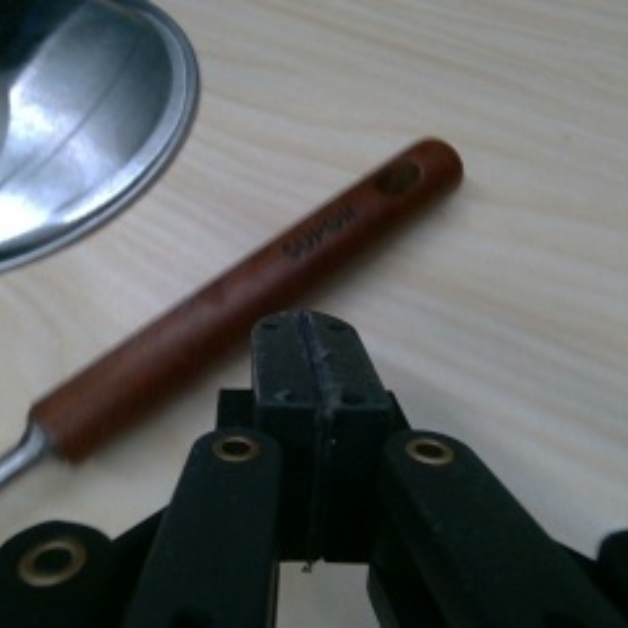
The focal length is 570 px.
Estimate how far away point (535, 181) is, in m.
0.161
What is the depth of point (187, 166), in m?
0.175
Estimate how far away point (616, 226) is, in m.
0.152
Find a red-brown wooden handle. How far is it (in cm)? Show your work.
Pixel: (239, 302)
Edge pixels: (51, 438), (457, 152)
Span in pixels = √((457 - 51)² + (438 - 152)²) = 497 px
Actual span ≈ 12.6 cm
Distance from the camera = focal length · actual span / span in pixels = 570 · 12.6 / 497 = 14.5 cm
